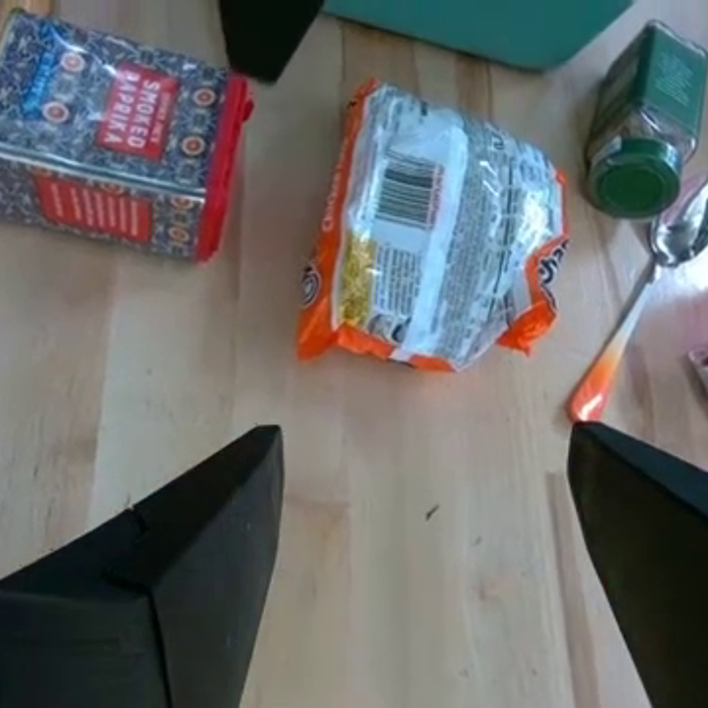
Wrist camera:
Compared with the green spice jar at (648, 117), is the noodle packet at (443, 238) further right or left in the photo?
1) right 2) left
2
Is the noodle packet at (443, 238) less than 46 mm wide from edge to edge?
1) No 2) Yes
1
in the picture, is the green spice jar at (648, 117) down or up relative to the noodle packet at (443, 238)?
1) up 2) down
1
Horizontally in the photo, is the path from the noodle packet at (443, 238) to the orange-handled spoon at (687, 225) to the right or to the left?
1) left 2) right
2
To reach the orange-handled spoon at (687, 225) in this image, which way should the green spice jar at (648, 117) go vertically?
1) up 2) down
2
